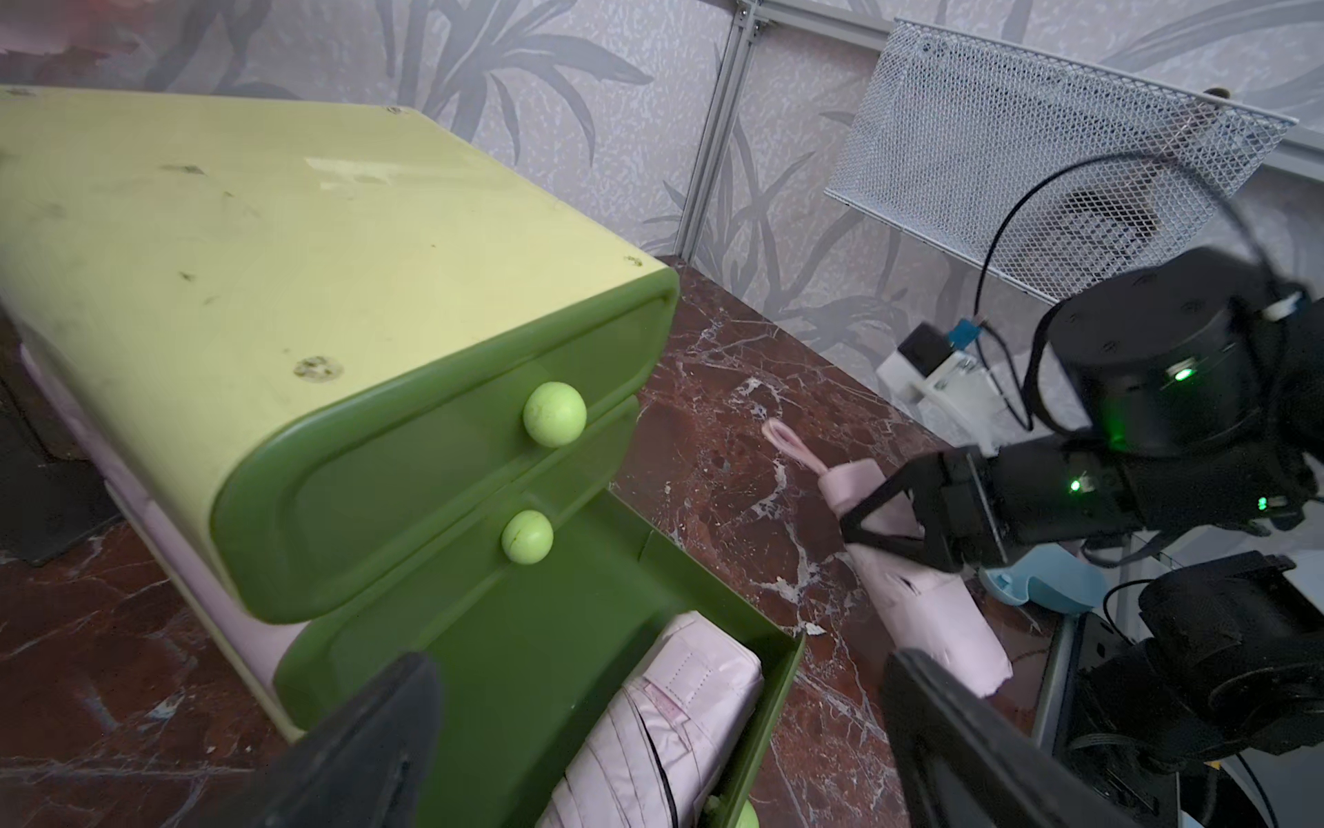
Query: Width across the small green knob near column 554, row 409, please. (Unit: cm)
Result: It measures about 2.3 cm.
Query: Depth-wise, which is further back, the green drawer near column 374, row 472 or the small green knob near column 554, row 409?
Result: The small green knob, by depth.
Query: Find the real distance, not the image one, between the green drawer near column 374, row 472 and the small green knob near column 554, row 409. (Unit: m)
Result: roughly 0.062 m
